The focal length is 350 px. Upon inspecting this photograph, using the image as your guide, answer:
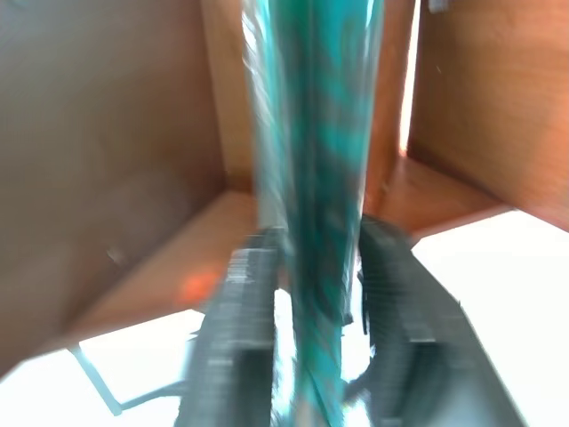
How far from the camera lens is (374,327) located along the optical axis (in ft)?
0.238

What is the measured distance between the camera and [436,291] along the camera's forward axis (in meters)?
0.069

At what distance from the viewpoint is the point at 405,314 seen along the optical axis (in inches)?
2.57

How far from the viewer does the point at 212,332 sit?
0.063 metres

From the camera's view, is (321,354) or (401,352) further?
(321,354)

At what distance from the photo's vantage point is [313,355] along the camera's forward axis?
101 mm

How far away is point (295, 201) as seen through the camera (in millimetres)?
83

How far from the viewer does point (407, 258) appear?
0.251 feet

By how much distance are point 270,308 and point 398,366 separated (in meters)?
0.027

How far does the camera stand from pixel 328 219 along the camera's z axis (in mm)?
83

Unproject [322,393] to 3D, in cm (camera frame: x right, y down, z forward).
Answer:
(1.1, 5.3, 10.4)

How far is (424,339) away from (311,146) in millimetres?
44

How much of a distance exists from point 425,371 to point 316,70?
0.201 ft

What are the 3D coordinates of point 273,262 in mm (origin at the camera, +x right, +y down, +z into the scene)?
(-3, 11, 83)

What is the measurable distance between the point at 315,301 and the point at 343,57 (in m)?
0.060

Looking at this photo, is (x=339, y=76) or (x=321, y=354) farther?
(x=321, y=354)

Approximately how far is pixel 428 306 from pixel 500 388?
0.017 meters

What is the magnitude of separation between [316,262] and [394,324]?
0.090ft

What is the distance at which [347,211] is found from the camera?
0.083m

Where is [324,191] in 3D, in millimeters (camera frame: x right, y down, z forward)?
(9, -5, 81)
